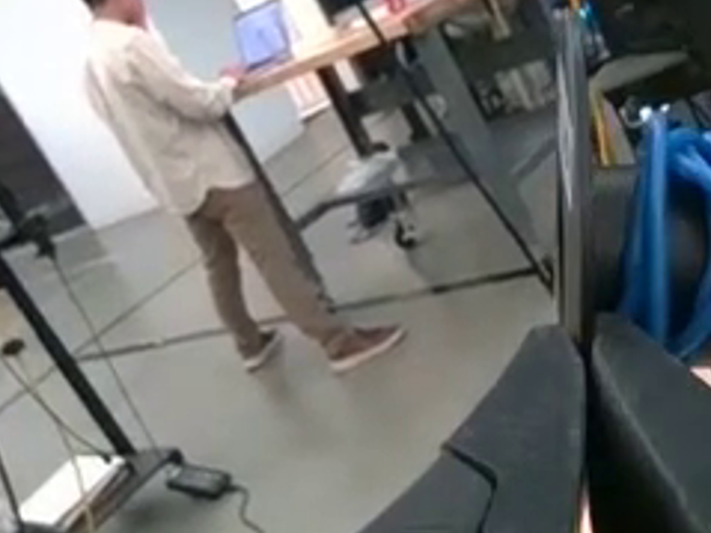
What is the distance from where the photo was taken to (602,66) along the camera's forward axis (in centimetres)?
105.5

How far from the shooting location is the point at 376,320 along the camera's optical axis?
3.549 meters

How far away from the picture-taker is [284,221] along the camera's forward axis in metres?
3.377

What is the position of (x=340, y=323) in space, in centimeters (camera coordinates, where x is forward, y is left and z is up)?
(336.6, 3.8, -18.9)

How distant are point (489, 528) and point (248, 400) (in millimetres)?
3497

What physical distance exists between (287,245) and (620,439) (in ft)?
10.741

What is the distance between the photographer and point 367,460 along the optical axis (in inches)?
105.71

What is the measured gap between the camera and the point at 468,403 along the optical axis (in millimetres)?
2680

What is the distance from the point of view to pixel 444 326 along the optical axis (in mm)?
3204

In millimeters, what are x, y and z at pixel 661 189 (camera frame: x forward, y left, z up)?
(121, -40, 10)

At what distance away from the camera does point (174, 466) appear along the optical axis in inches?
123.41

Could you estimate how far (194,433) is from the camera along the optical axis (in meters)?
3.470

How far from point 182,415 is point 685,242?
11.951 ft

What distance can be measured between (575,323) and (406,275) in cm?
364.8

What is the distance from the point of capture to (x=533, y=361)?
89 millimetres

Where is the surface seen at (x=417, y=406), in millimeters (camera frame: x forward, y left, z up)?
(2818, -189, -399)

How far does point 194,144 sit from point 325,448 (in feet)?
3.471
